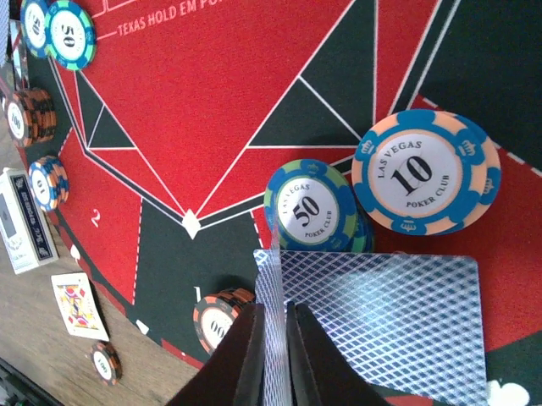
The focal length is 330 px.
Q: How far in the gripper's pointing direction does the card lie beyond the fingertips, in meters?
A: 0.164 m
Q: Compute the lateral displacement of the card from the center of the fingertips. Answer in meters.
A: left 0.184 m
